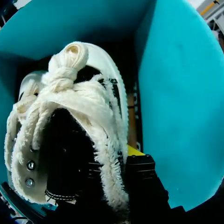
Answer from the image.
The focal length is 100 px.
Prompt: What's the range from the camera to point (159, 40) in mm?
Response: 75 millimeters.

Prompt: how far point (159, 40) from point (145, 132)
Answer in mm.
Response: 120 millimeters.

Prompt: What distance separates point (139, 82) from the camera in mm?
Response: 139 millimeters.

Prompt: Which one's nearer, point (145, 132) or point (159, 76)?
Response: Point (159, 76).

